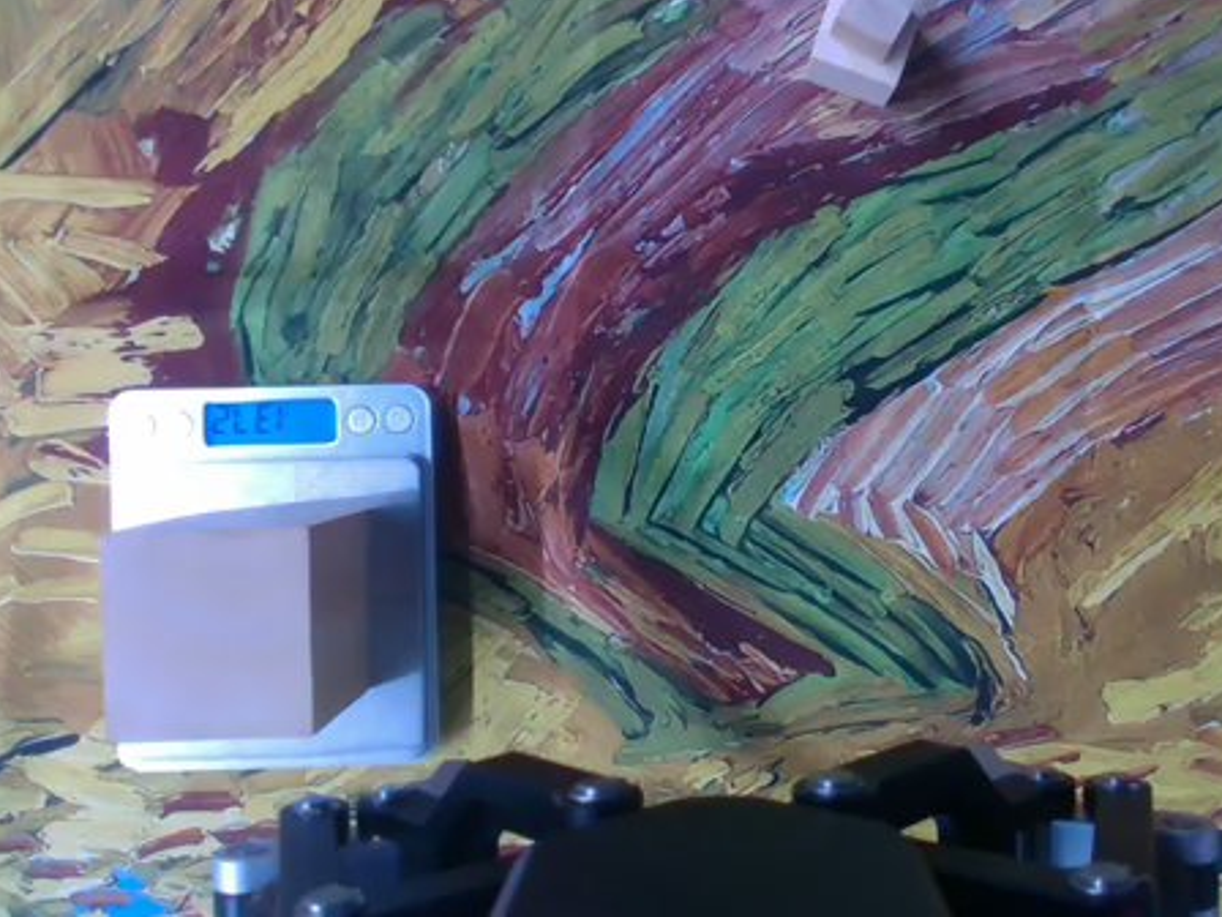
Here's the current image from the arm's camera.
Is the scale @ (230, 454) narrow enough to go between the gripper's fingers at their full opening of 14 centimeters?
yes
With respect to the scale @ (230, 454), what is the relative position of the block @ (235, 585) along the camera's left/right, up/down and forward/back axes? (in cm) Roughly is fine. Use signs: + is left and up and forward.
[-3, -3, -6]
